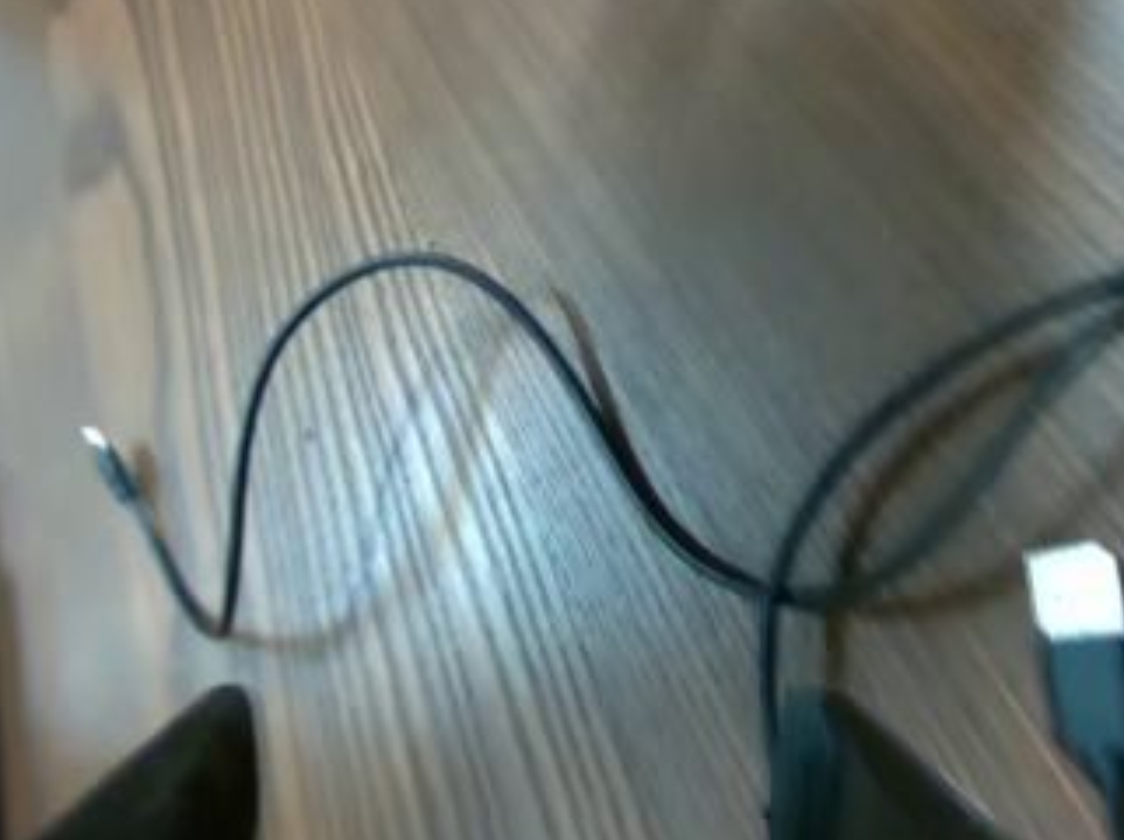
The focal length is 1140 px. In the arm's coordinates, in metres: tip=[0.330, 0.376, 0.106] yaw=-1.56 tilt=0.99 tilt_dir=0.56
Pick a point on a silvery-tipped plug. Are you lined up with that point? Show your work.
Silvery-tipped plug: at (1080, 628)
Where the gripper would land, going straight down: (985, 753)
Gap right in the image ≈ 0.018 m
Gap up in the image ≈ 0.018 m
Image right, in the arm's axes = (cos(yaw), sin(yaw)) = (cos(-1.56), sin(-1.56)) = (0.011, -1.000)
Image up, in the arm's axes = (-sin(yaw), cos(yaw)) = (1.000, 0.011)
Move = gap right × image right + gap up × image up = 0.018 × (0.011, -1.000) + 0.018 × (1.000, 0.011) = (0.018, -0.018) m
Goal = tip + move = (0.330, 0.376) + (0.018, -0.018) = (0.348, 0.358) m
Length of the move = √(0.018² + (-0.018)²) = 0.025 m
Lined up (within 0.02 m)? 0.025 ≥ 0.02, so no
